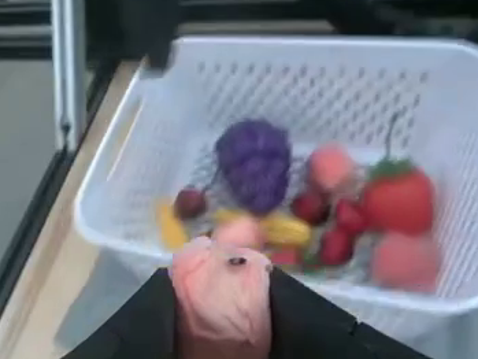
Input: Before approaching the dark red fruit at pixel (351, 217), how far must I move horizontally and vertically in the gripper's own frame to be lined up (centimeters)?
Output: right 9.4 centimeters and down 4.2 centimeters
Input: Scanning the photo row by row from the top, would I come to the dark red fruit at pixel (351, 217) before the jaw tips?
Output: yes
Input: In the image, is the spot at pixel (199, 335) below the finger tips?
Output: yes
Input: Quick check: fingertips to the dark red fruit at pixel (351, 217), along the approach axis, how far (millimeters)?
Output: 147 millimeters
